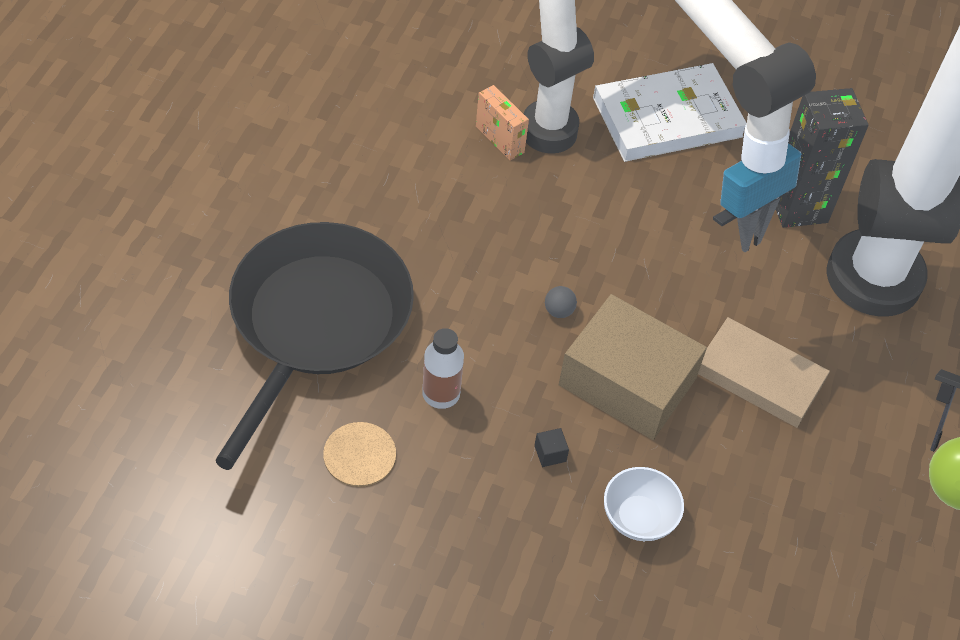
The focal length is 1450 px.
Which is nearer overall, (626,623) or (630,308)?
(626,623)

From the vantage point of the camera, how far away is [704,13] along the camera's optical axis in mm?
1661

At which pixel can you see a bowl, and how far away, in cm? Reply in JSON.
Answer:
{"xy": [643, 503], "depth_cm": 178.9}

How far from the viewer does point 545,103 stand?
6.750 ft

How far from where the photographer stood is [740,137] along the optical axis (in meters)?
2.16

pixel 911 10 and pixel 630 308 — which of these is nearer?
pixel 630 308

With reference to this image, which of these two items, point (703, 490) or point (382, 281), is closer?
point (703, 490)

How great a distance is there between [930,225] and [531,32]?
0.72m

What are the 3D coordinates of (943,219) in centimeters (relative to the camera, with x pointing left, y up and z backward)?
(-58.8, 12.7, -183.8)

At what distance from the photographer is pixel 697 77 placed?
2.19 m

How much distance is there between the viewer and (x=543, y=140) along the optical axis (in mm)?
2091

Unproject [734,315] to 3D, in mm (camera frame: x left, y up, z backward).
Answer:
(-346, 6, -1969)

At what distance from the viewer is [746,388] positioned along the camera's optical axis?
1.87 m

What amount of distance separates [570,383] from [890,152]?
0.67 m

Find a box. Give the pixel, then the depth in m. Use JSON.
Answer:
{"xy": [502, 122], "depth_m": 2.064}

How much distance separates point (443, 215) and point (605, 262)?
23.7 centimetres

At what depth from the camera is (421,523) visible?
175.9cm

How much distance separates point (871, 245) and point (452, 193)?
0.58m

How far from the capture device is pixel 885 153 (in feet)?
7.08
